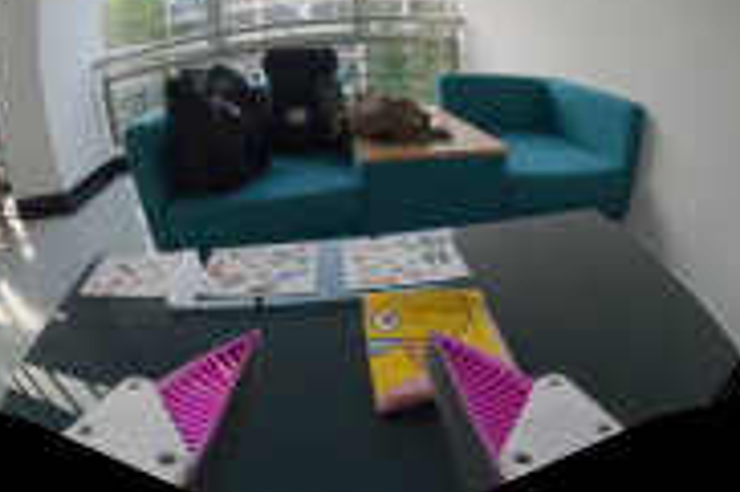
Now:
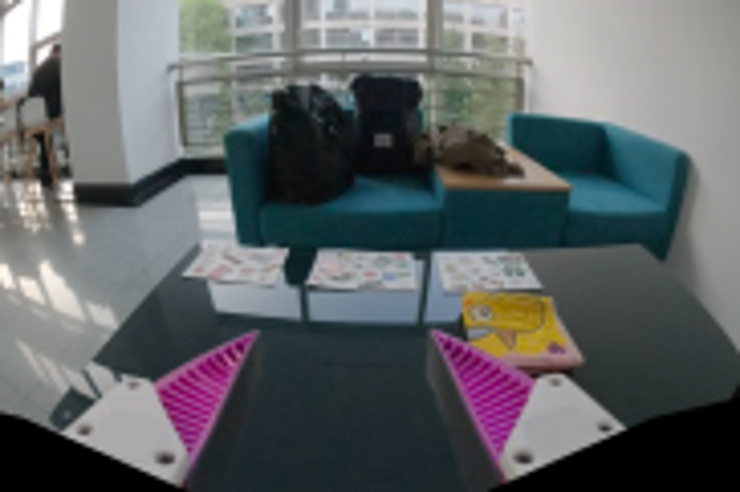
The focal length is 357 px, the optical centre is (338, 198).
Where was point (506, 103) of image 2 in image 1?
[441, 65]
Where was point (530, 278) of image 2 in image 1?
[456, 264]
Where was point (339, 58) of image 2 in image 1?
[262, 35]
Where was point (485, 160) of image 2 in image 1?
[406, 127]
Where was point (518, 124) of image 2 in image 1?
[448, 84]
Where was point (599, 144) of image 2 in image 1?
[540, 99]
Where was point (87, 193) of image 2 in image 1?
[28, 206]
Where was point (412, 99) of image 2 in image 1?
[326, 69]
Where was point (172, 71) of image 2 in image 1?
[97, 69]
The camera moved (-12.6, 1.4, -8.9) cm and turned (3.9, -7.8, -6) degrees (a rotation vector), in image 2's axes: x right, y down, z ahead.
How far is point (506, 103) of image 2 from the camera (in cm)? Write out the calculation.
In image 1: (441, 65)
Lens distortion: too large to triangulate
Depth by eye ≈ 287.1 cm
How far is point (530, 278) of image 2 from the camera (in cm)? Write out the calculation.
In image 1: (456, 264)
Lens distortion: too large to triangulate
Depth by eye ≈ 64.1 cm
